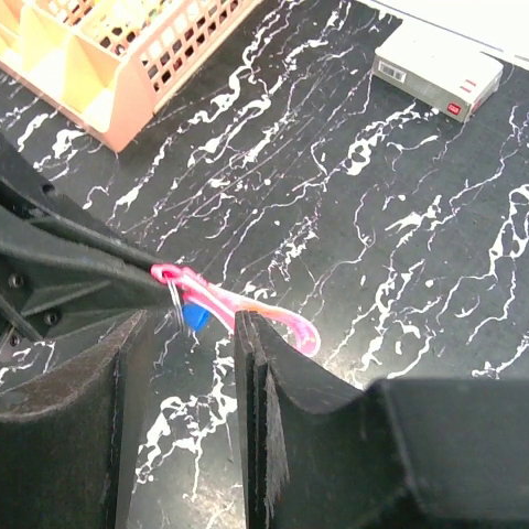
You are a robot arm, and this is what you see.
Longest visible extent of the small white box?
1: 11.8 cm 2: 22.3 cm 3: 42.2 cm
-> 1
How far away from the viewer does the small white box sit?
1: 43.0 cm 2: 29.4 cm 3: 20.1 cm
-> 1
